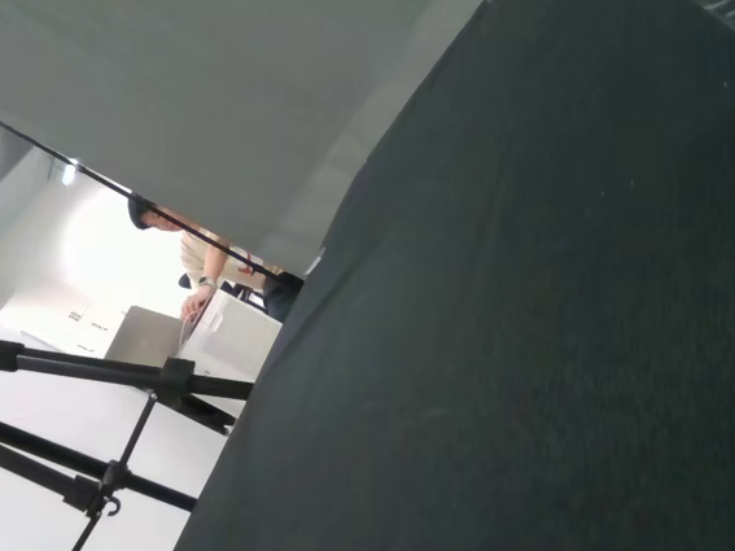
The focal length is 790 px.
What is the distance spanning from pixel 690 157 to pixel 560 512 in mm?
105

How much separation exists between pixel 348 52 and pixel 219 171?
32.1 cm

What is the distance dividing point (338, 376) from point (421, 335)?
0.416 feet

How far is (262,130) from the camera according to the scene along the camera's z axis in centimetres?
131.7

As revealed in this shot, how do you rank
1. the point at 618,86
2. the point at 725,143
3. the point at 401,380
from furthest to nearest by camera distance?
the point at 401,380, the point at 618,86, the point at 725,143

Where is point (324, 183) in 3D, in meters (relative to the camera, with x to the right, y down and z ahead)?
(-0.074, -0.160, 1.366)

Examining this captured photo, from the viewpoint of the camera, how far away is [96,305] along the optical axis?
649.8 cm

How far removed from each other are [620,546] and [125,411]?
2.331 metres

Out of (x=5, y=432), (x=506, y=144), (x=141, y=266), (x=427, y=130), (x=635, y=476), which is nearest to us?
(x=635, y=476)

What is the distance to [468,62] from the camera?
2.213 feet

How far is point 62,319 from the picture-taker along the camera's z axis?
20.865ft

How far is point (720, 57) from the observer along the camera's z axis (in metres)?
0.237

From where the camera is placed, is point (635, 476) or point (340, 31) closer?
point (635, 476)

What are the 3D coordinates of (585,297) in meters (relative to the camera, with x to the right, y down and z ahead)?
(0.064, 0.006, 0.232)

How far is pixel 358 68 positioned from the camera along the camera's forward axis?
4.105 ft

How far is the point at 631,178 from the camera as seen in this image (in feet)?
0.810

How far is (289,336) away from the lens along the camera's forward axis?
0.764 meters

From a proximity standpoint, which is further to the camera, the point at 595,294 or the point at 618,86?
the point at 618,86

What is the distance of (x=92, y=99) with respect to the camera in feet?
4.385

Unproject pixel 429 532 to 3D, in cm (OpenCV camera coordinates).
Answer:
(1.9, 7.8, 24.4)

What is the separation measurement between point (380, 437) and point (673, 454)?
191 millimetres

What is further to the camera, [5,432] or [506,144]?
[5,432]

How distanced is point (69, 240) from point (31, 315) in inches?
28.77
